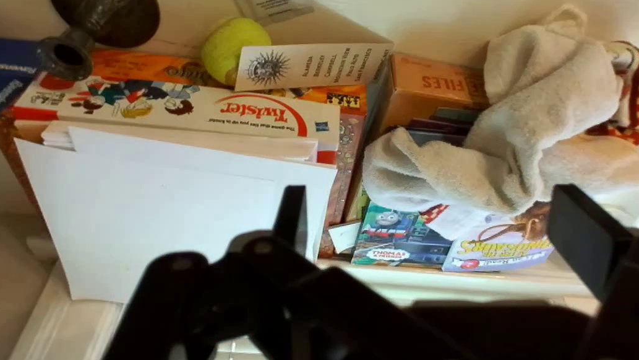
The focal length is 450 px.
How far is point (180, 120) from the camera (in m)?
0.371
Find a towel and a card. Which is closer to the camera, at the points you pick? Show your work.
Towel: pixel (528, 152), depth: about 36.4 cm
Card: pixel (316, 64), depth: about 41.1 cm
Comparison: 36.4 < 41.1
Closer to the camera: towel
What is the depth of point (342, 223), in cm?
56.8
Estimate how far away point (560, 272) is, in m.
0.666
